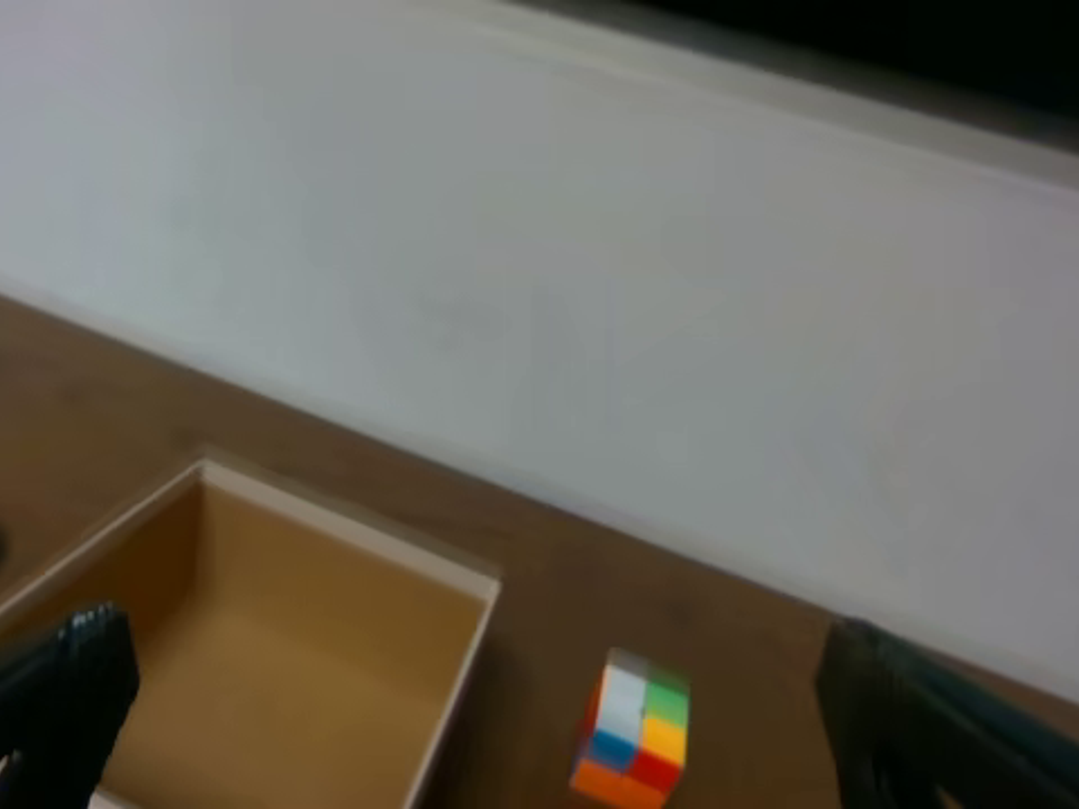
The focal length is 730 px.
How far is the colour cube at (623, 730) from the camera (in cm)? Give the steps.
True size ≈ 5.3 cm
Endpoints: (585, 719), (684, 749)
Size in pixels = √((684 − 585)² + (749 − 719)²) = 103 px
Distance = focal length × true size / size in pixels = 730 × 5.3 / 103 = 37.6 cm
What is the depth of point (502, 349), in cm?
59.2
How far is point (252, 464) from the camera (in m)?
0.594
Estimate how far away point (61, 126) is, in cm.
63.6
